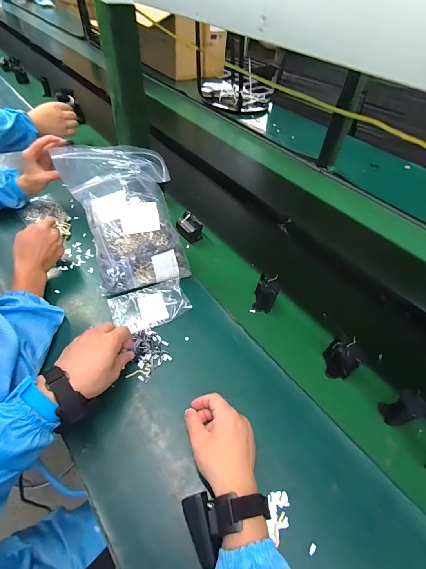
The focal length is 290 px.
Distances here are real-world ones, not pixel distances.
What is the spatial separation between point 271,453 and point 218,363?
0.159 metres

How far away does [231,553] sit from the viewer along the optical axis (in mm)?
293

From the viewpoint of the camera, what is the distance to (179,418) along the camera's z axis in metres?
0.447

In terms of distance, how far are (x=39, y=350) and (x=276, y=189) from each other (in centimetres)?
115.8

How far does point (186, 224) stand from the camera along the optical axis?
70.2 centimetres

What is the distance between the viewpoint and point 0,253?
0.665 m

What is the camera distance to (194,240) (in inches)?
28.16

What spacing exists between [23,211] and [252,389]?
27.88 inches

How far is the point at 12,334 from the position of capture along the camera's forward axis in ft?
1.410

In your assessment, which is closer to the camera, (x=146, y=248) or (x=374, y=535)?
(x=374, y=535)

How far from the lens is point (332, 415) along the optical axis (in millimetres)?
459

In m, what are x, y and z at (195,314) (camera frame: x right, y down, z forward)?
(-0.033, 0.058, 0.560)

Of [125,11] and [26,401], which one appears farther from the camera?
[125,11]

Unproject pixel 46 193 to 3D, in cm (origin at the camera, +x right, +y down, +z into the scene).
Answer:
(-44.9, -24.5, 79.4)

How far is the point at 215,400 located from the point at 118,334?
0.569ft

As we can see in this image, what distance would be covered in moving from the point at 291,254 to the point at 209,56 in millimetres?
1326

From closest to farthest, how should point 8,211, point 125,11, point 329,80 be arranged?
point 125,11
point 8,211
point 329,80

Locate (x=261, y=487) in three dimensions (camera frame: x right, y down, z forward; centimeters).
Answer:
(6.7, 27.7, 38.7)

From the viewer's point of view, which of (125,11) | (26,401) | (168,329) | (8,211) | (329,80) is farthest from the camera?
(329,80)

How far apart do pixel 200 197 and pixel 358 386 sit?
677 millimetres

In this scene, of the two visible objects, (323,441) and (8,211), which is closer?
(323,441)

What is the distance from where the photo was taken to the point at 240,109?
1261 millimetres

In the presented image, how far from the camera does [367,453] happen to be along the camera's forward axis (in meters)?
0.432
